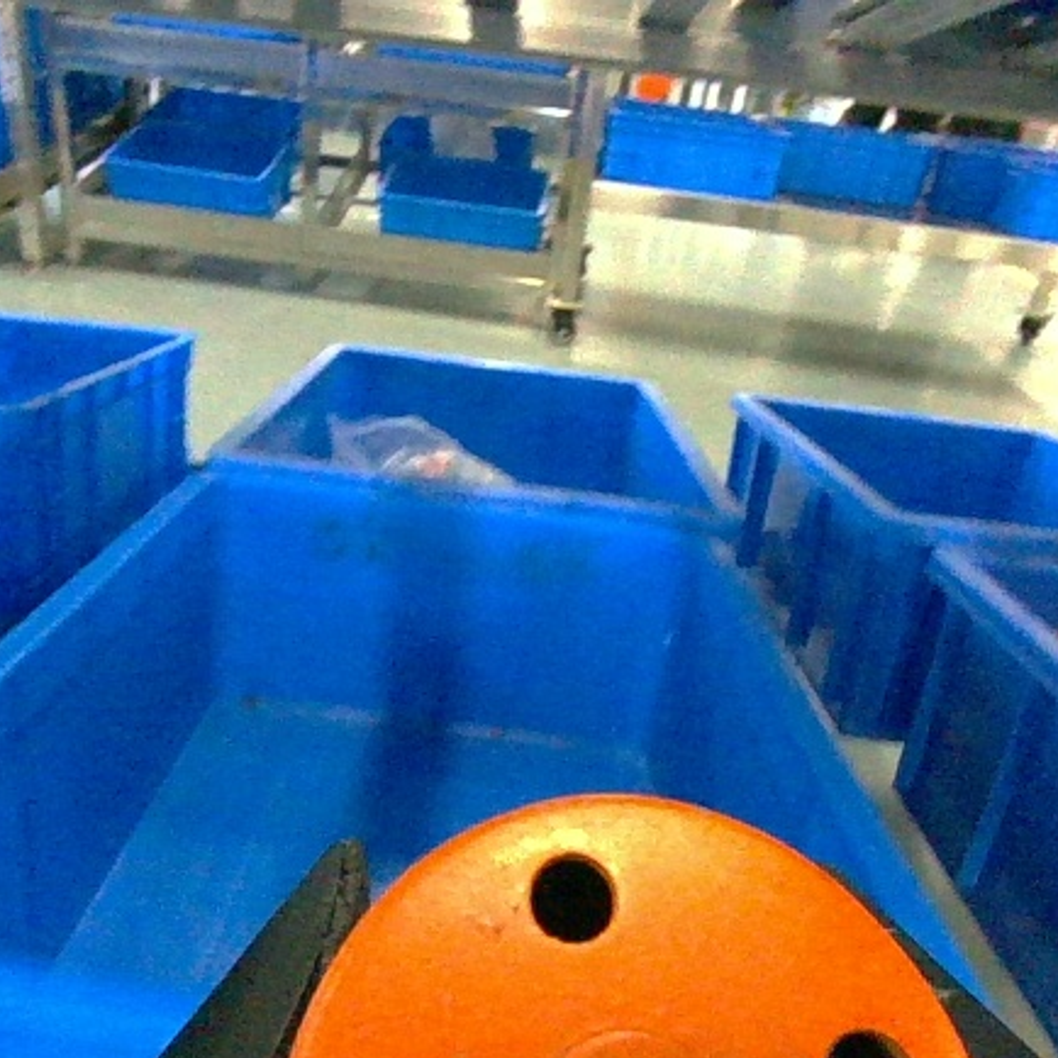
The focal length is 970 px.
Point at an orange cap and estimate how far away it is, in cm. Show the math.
Position in the image: (642, 1049)
Edges: (323, 982), (927, 982)
Span in the image = 927 - 323 = 604 px
Real span ~ 4.0 cm
Distance from the camera = focal length * real span / span in the image = 970 * 4.0 / 604 = 6.4 cm
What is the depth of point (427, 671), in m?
0.645
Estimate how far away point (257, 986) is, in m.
0.072
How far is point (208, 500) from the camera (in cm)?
58.6
